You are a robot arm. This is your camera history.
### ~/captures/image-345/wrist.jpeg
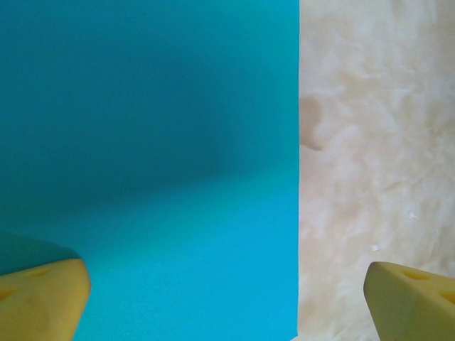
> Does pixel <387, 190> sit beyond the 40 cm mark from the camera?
No
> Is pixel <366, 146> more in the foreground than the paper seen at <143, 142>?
No
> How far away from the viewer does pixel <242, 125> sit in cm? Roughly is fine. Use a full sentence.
The distance between the lens and pixel <242, 125> is 12 cm.
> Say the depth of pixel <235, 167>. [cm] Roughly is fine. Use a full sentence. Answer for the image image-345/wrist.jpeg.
Pixel <235, 167> lies at roughly 12 cm from the camera.
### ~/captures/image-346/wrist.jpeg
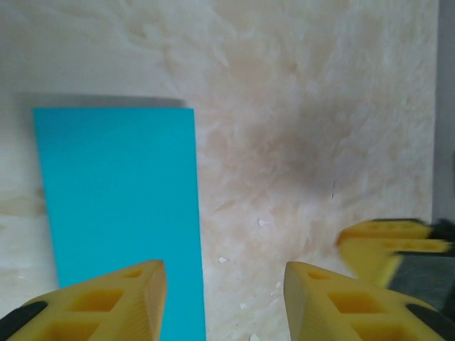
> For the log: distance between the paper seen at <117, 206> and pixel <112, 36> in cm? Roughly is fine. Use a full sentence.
A straight line from the paper seen at <117, 206> to pixel <112, 36> would be 11 cm long.
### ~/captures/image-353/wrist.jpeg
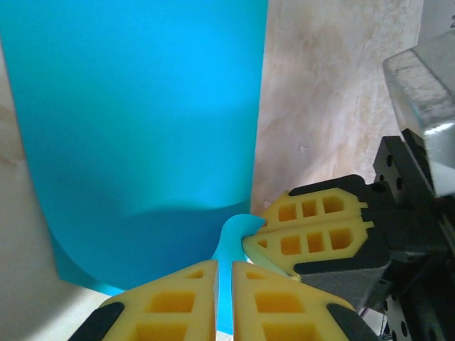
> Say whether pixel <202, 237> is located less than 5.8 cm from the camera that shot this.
No
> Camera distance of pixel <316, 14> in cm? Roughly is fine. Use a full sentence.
Measured from the camera, pixel <316, 14> is 18 cm away.
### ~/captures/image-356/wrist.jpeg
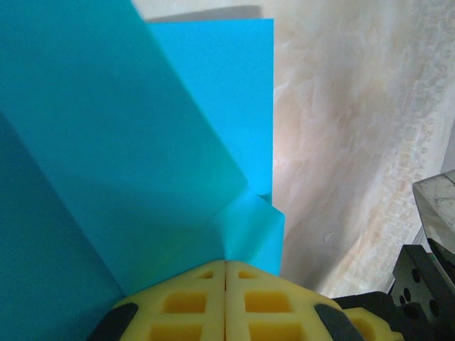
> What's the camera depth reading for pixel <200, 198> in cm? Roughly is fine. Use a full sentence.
Pixel <200, 198> sits 8 cm from the camera.
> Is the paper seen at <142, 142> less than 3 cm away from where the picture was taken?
No
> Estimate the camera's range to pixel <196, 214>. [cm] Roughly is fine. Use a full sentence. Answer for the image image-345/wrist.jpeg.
Along the camera's viewing axis, pixel <196, 214> is 11 cm out.
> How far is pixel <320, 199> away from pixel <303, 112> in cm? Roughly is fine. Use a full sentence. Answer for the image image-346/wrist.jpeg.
A string stretched from pixel <320, 199> to pixel <303, 112> would measure 10 cm.
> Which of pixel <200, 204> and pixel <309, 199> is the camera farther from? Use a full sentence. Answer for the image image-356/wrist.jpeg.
Measured from the camera, the farther of pixel <200, 204> and pixel <309, 199> is pixel <309, 199>.
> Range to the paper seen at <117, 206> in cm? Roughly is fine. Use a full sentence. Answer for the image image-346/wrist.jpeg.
The depth at the paper seen at <117, 206> is 18 cm.
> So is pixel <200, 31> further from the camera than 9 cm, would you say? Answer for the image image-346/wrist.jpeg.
Yes
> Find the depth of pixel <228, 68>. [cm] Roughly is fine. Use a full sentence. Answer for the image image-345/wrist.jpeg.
Pixel <228, 68> has a depth from the camera of 11 cm.
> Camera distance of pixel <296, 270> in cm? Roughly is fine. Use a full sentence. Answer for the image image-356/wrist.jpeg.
Pixel <296, 270> lies at roughly 14 cm from the camera.
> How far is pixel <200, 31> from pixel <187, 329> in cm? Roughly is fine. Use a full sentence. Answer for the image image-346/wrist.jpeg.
The distance of pixel <200, 31> from pixel <187, 329> is about 23 cm.
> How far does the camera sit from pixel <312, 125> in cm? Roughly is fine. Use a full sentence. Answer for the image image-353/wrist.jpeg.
The depth at pixel <312, 125> is 20 cm.
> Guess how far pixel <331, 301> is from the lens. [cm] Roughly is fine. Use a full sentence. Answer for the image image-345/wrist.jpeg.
Along the camera's viewing axis, pixel <331, 301> is 18 cm out.
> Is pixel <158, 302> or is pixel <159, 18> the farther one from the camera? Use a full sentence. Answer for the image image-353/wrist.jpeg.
Of pixel <158, 302> and pixel <159, 18>, the one farther from the camera is pixel <159, 18>.
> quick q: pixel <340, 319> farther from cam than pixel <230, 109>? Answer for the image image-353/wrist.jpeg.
No
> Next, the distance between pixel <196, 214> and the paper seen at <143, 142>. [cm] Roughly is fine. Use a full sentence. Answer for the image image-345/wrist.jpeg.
The distance separating pixel <196, 214> and the paper seen at <143, 142> is roughly 4 cm.
